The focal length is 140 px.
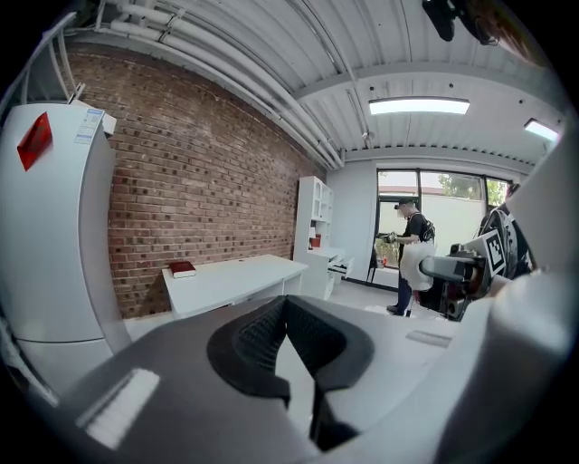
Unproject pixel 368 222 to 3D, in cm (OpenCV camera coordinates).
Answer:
(178.6, -16.0, 269.5)

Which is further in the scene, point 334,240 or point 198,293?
point 334,240

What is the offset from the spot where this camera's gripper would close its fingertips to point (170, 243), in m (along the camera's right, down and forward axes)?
(-0.913, 0.052, 0.770)

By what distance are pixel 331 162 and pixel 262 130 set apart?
1777mm

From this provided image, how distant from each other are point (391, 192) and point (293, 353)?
363.3cm

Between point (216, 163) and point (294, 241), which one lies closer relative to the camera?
point (216, 163)

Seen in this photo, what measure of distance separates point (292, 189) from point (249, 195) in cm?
86.9

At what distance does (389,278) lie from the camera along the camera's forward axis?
2428 mm

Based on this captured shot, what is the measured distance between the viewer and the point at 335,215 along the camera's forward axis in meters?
3.052

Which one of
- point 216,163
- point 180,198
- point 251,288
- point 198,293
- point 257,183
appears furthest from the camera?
point 257,183

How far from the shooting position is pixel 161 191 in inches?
30.97

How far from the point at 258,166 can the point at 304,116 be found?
0.892 metres

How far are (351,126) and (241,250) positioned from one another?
273.6cm

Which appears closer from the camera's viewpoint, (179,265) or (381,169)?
(179,265)

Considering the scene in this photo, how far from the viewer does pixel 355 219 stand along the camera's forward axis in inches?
111.27

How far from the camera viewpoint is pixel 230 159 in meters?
1.217

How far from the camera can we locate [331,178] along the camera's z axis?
315.5 centimetres

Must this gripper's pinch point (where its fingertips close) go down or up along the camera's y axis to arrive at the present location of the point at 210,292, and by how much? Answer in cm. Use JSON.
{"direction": "down", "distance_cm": 31.1}

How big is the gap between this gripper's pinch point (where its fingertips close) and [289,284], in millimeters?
1484

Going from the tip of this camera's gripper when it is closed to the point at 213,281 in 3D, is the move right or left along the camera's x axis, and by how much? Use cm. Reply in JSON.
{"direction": "left", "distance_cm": 50.5}

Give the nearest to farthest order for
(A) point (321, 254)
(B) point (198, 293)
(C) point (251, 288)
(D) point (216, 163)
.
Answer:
(B) point (198, 293) → (C) point (251, 288) → (D) point (216, 163) → (A) point (321, 254)

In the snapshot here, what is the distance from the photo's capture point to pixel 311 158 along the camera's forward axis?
255.5 centimetres

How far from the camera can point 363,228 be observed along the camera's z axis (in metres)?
2.741

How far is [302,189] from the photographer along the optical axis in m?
2.104

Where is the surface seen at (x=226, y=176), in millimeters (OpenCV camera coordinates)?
(-579, -522, 1218)

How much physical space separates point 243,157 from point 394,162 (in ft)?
10.488

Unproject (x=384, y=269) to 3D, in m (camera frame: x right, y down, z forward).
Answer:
(2.186, 0.882, 2.579)
